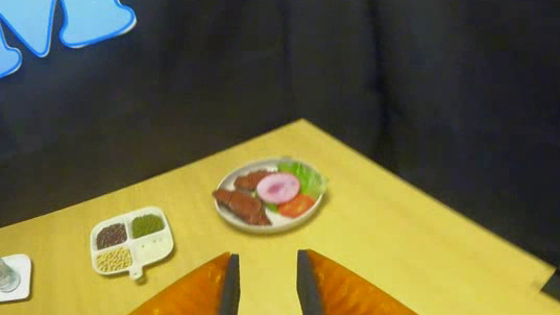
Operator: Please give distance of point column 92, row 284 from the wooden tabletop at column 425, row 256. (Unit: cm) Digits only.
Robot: 51.1
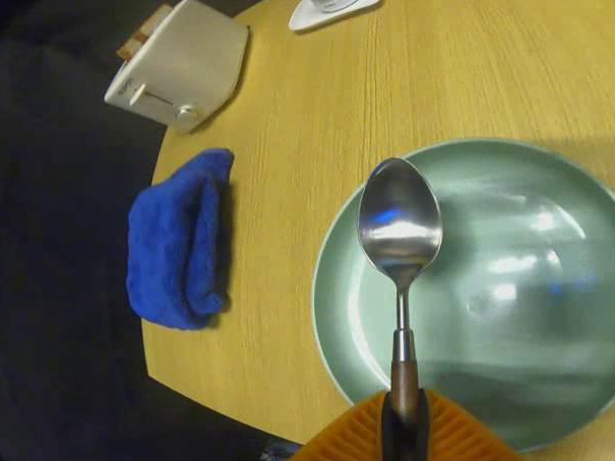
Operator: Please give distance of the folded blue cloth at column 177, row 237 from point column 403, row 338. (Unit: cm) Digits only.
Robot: 20.7
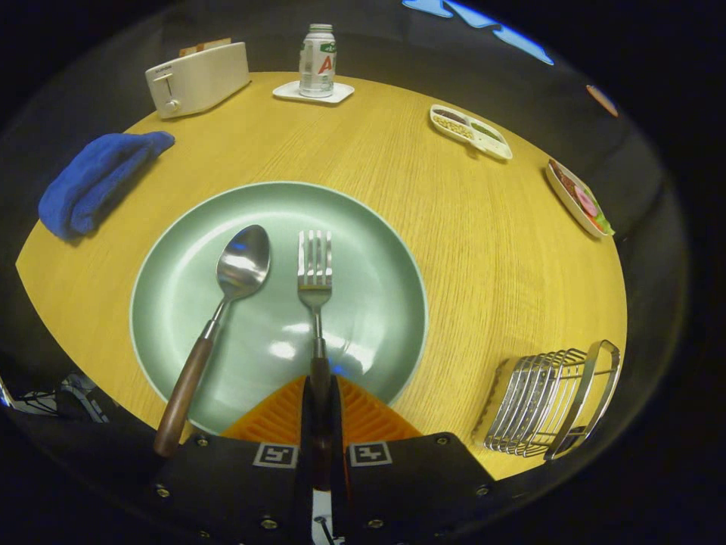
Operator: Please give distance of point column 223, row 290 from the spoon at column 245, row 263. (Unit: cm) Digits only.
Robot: 2.7
